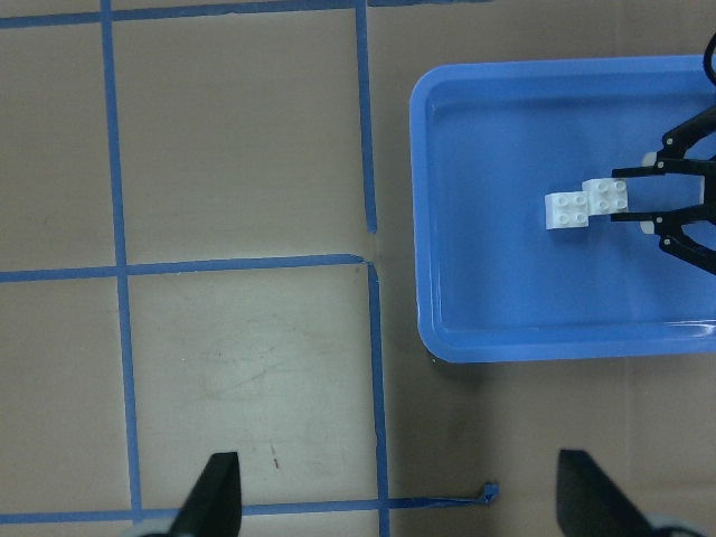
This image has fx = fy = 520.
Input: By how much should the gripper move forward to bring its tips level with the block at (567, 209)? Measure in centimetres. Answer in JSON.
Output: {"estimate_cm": 31.7}
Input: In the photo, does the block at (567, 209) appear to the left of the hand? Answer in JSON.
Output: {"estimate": false}
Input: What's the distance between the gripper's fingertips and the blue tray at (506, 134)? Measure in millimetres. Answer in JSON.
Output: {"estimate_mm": 396}
